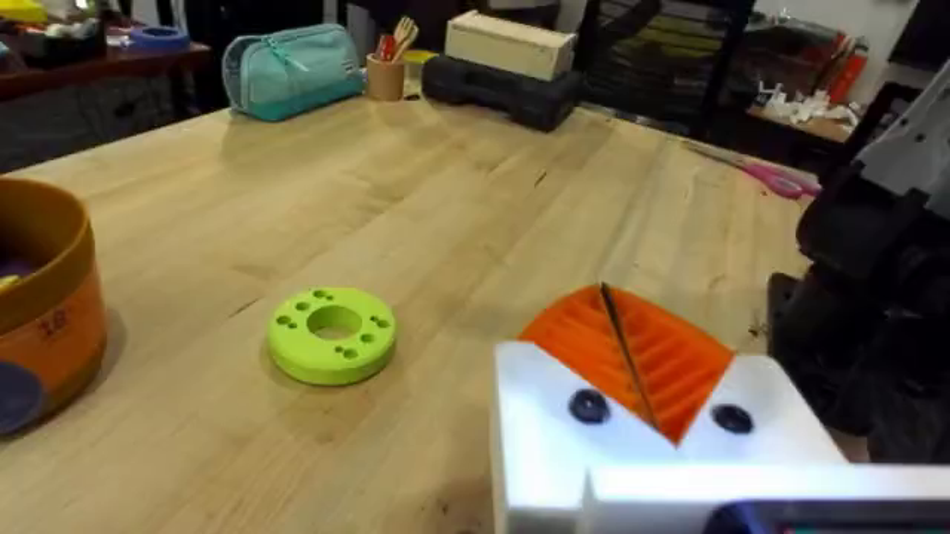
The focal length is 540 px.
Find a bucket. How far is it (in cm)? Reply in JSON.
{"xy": [54, 303], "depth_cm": 28.2}
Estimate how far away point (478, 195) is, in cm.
62.2
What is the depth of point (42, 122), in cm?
256.4
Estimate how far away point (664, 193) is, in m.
0.705
